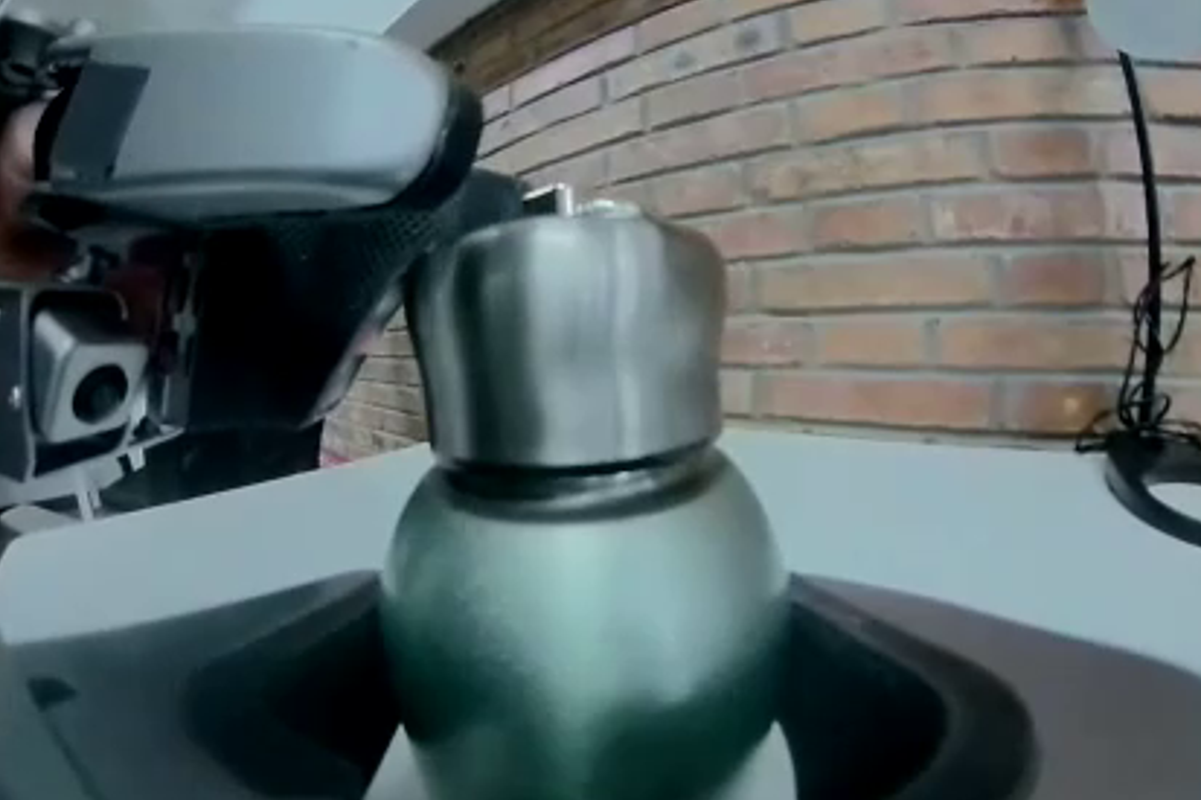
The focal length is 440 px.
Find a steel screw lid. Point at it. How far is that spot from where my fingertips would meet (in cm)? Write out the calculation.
Where the fingertips would meet: pixel (553, 565), depth ≈ 10.7 cm
Steel screw lid: pixel (571, 330), depth ≈ 5.2 cm
Forward = object depth − fingertip depth = 5.2 − 10.7 = -5.5 cm
Right of the fingertips ≈ 0.6 cm
Down from the fingertips ≈ -5.6 cm
Straight-line distance = √(forward² + right² + down²) = √((-5.5)² + 0.6² + (-5.6)²) = 7.9 cm
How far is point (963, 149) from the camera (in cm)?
32.0
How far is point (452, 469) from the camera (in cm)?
6.2
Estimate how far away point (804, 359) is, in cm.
43.8
